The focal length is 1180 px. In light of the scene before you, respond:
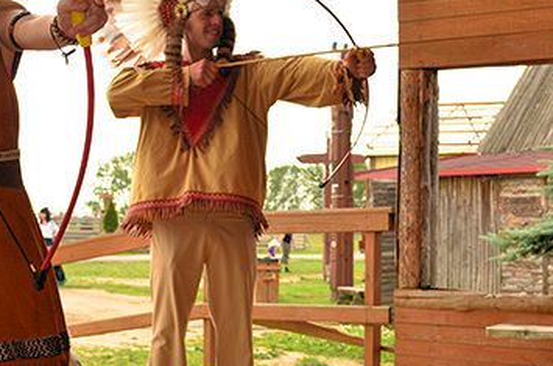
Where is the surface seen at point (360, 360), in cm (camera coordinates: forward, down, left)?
(1346, 199, -94)

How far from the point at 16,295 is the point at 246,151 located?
1.62 m

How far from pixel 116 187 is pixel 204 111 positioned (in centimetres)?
3482

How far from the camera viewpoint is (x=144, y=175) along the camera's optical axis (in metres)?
3.66

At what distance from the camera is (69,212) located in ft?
7.14

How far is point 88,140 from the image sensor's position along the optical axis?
86.1 inches

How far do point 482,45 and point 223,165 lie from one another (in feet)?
5.44

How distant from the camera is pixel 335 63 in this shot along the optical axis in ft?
11.3

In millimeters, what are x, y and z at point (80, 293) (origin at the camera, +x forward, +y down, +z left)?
(19516, 1841, 3259)

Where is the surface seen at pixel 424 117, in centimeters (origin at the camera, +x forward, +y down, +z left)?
(498, -27, -61)

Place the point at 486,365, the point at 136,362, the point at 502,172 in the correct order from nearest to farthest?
1. the point at 486,365
2. the point at 136,362
3. the point at 502,172

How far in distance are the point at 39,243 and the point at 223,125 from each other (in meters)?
1.54

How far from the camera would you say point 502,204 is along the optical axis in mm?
14743

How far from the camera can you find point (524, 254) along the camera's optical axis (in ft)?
31.4

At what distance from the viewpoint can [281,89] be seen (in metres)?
3.57

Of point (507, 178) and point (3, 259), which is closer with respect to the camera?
point (3, 259)

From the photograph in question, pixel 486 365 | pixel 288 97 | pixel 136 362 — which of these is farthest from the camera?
pixel 136 362

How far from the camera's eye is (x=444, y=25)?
15.9 ft

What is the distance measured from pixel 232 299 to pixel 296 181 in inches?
1589

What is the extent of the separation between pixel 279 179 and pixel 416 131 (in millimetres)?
41186

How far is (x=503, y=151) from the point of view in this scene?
16.0m

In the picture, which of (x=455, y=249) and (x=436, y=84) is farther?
(x=455, y=249)
